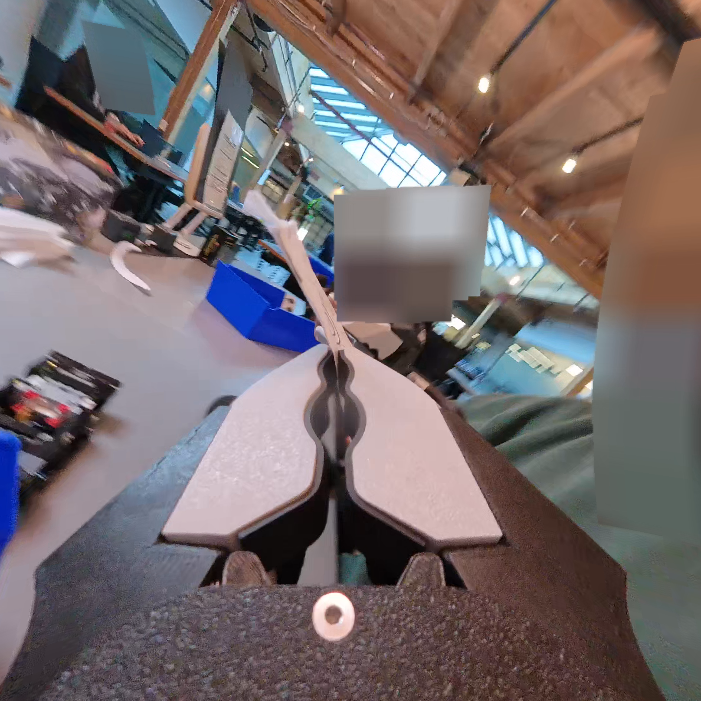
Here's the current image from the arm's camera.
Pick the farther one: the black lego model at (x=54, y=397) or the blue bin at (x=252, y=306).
blue bin
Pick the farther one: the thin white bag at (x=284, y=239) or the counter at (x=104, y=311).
counter
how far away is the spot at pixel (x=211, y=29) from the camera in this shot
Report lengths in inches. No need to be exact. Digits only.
182
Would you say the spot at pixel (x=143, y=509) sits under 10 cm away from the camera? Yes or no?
Yes
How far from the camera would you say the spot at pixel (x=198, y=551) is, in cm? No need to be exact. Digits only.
6
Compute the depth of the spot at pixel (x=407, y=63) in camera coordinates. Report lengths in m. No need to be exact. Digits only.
4.71
